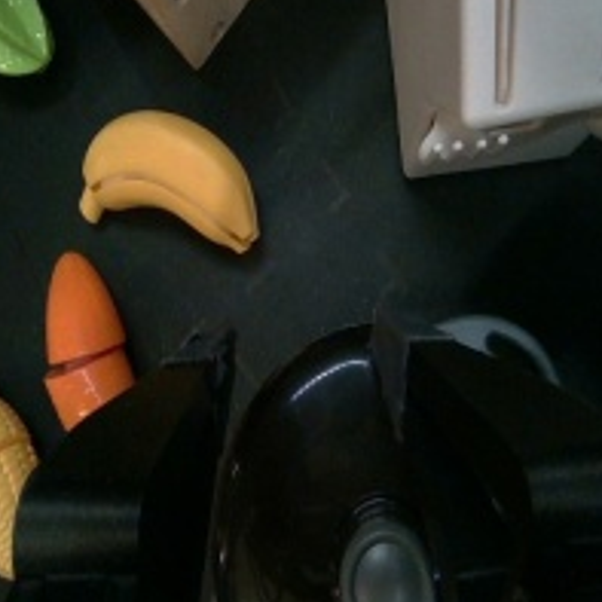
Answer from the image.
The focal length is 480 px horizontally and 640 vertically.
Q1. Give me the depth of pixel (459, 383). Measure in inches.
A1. Depth: 3.8 inches.

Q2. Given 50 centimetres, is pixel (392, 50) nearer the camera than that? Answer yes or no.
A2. Yes.

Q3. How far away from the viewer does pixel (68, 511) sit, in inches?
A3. About 2.8 inches from the camera.

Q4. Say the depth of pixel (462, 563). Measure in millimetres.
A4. I'd estimate 104 millimetres.

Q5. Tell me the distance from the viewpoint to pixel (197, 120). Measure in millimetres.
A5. Maybe 234 millimetres.

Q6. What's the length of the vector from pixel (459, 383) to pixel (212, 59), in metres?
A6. Around 0.189 metres, point to point.

